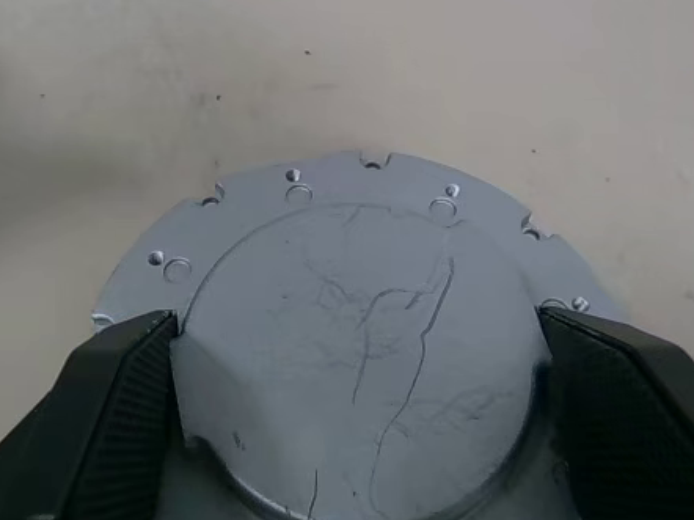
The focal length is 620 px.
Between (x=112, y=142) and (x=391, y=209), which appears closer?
(x=391, y=209)

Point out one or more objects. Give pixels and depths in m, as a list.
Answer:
- lid [354, 369]: 0.091 m

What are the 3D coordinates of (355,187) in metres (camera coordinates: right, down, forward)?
(0.001, -0.013, 0.112)

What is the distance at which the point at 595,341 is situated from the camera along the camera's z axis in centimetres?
8.5

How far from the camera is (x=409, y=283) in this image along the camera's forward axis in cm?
10.0

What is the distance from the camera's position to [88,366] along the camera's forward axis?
0.234 ft

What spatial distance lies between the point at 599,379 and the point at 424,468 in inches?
1.00

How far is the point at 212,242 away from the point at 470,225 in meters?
0.044

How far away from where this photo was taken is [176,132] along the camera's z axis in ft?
0.561

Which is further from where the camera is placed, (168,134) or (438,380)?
(168,134)

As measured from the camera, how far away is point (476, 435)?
3.47 inches

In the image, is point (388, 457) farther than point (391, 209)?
No

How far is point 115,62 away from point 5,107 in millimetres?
35

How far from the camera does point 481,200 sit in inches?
4.51

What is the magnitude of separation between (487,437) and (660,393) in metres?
0.025

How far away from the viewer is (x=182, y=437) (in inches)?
3.47

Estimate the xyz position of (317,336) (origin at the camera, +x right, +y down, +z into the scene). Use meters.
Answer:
(-0.005, 0.012, 0.094)

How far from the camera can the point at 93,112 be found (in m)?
0.174
